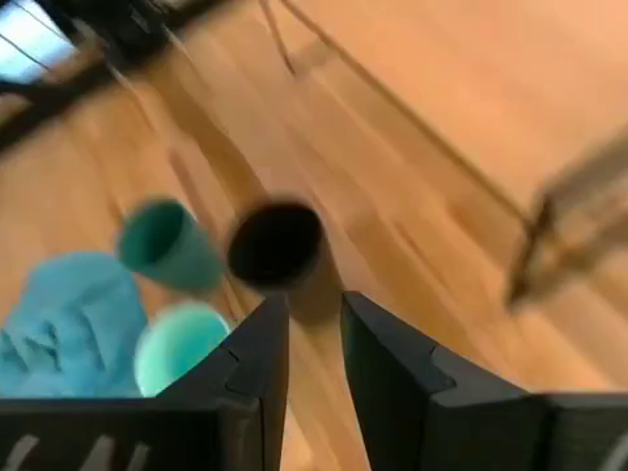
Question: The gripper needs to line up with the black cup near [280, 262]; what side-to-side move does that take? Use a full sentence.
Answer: Lining my fingers up with the black cup near [280, 262] takes a sideways move of 9 mm left.

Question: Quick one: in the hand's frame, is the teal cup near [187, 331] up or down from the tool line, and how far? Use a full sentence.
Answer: In gripper coordinates, the vertical correction needed to align with the teal cup near [187, 331] is 152 mm down.

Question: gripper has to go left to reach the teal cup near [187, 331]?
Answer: Yep

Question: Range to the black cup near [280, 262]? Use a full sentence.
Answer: From the lens, the black cup near [280, 262] is about 357 mm away.

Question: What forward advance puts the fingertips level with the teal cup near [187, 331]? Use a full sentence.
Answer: The along-axis distance from the fingertips to the teal cup near [187, 331] works out to 223 mm.

